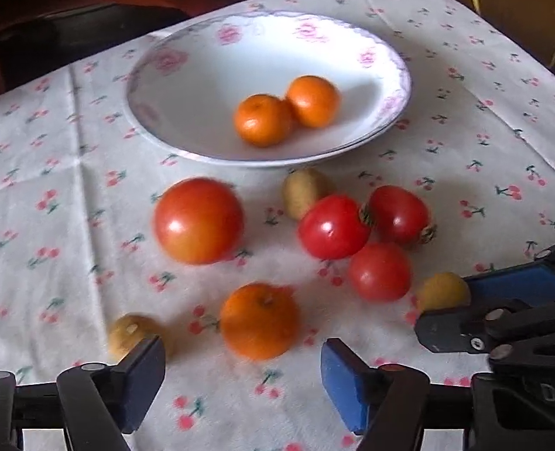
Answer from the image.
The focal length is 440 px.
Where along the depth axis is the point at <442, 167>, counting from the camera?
approx. 10.2 in
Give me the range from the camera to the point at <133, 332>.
approx. 6.6 in
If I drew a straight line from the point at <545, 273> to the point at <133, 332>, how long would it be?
approx. 6.6 in
